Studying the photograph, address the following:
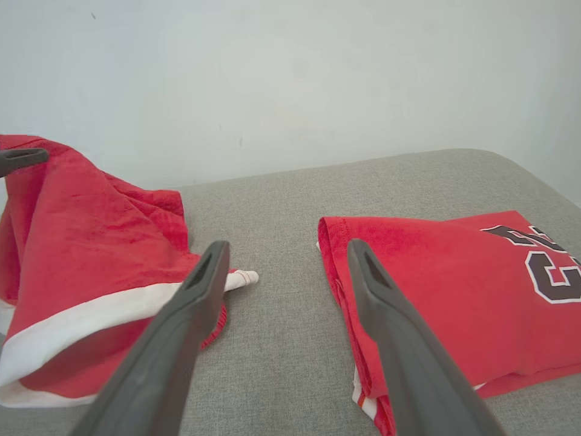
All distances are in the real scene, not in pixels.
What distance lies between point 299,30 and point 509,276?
1.513 ft

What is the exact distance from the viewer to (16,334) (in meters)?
0.162

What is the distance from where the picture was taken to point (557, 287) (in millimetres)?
209

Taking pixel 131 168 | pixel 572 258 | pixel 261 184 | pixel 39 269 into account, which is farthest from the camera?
pixel 131 168

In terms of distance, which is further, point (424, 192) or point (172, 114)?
point (172, 114)

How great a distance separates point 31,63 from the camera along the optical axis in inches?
19.37

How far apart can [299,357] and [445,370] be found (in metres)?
0.172

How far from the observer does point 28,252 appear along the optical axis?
7.56 inches

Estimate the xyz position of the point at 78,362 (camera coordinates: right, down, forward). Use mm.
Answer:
(-133, 90, 184)

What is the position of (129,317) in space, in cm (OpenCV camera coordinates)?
(-9.7, 6.0, 18.0)

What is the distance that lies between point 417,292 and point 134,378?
19.5 cm

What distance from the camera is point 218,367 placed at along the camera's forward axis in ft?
0.715

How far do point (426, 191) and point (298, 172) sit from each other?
0.188 m

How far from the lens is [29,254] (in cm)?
19.0

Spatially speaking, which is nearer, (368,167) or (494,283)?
(494,283)

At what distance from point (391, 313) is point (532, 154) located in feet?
2.438

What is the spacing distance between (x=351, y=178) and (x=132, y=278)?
0.993 feet

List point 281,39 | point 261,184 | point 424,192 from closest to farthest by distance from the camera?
point 424,192 → point 261,184 → point 281,39

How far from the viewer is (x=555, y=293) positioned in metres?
0.206

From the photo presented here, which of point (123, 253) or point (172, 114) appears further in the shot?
point (172, 114)

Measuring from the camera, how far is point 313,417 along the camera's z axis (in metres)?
0.189

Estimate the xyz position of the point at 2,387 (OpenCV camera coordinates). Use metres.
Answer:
(-0.159, 0.093, 0.157)

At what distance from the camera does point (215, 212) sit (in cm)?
37.4
